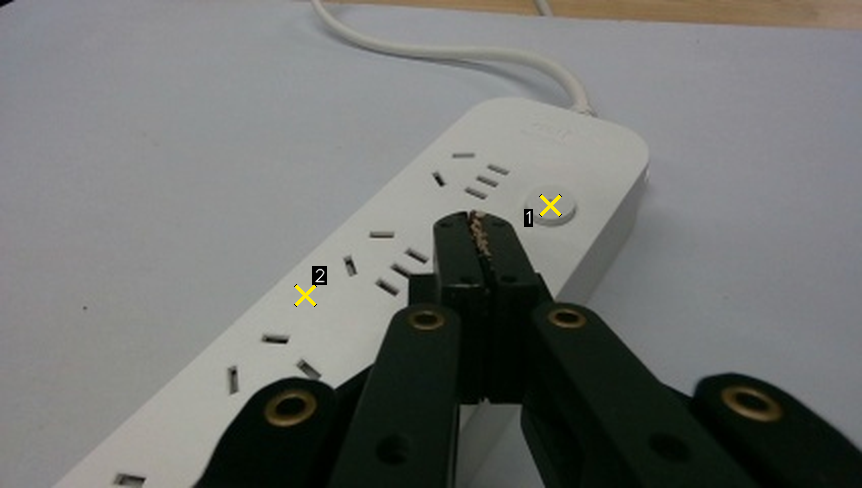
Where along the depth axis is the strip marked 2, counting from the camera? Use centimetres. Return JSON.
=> {"result_cm": 12.1}
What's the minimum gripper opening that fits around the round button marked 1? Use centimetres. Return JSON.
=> {"result_cm": 1.4}
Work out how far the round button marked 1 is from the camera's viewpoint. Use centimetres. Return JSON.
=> {"result_cm": 12.8}
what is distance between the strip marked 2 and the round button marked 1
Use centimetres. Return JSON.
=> {"result_cm": 7.3}
